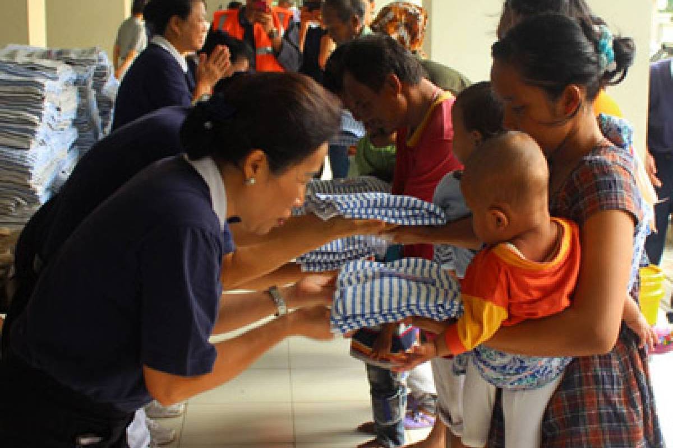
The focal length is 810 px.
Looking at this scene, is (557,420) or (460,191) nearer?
(557,420)

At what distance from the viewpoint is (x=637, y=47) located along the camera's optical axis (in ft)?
14.3

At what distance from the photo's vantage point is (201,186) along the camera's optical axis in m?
1.47

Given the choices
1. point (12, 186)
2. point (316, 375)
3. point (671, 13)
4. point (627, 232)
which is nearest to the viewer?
point (627, 232)

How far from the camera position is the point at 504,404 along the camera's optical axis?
1.79m

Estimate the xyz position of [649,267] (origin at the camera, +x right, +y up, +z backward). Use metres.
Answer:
(0.76, -0.11, -1.97)

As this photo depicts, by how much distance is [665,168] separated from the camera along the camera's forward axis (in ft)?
16.0

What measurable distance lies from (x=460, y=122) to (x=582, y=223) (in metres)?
0.62

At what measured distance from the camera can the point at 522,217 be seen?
1566 millimetres

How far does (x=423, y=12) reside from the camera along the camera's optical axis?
418 centimetres

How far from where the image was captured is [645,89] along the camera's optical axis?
441 centimetres

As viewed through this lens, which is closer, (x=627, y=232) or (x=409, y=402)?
(x=627, y=232)

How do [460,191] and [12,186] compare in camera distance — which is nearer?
[460,191]

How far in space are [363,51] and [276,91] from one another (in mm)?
1029

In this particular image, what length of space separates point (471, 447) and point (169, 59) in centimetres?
239

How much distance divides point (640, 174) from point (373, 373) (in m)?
1.52

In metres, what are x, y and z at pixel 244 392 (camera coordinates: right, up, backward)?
(-0.42, -0.77, -3.71)

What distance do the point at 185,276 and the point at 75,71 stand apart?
2807 mm

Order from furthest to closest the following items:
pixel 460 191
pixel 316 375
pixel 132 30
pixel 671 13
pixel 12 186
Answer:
pixel 671 13 > pixel 132 30 > pixel 316 375 > pixel 12 186 > pixel 460 191

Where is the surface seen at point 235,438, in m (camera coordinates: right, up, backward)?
(-0.41, -0.86, -3.26)

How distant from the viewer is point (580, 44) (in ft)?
5.27

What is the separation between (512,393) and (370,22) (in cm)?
365

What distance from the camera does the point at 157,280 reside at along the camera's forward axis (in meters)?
1.36
